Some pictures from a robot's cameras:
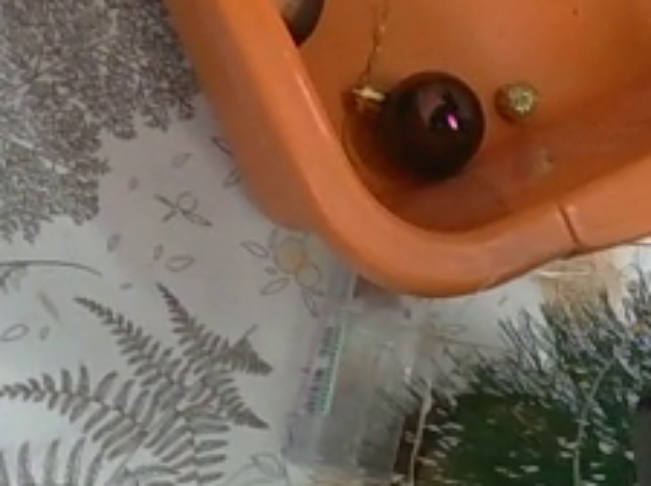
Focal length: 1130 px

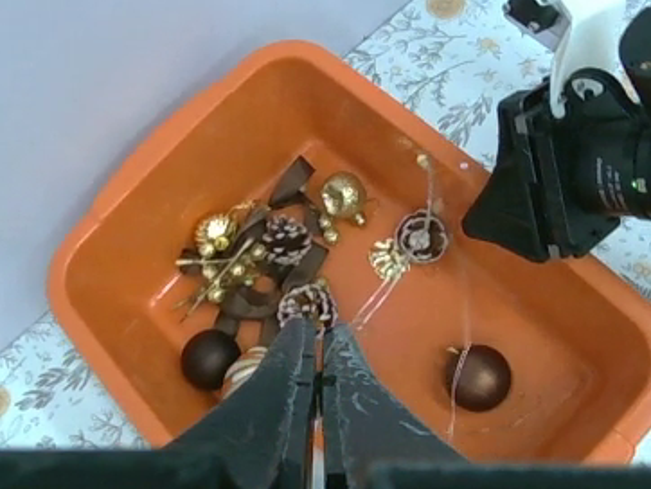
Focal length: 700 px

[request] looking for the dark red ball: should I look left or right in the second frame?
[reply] Left
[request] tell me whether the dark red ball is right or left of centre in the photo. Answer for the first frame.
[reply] Right
